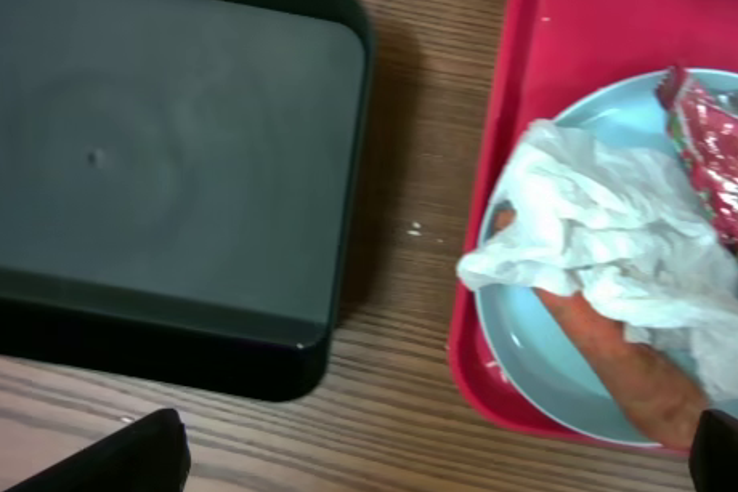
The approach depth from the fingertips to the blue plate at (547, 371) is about 5.7 inches.
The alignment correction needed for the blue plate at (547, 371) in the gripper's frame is 2.2 inches right and 4.0 inches down.
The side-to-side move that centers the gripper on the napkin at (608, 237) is 2.8 inches right.
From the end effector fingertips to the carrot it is 7.1 inches.
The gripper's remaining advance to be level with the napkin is 5.1 inches.
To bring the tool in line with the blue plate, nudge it right.
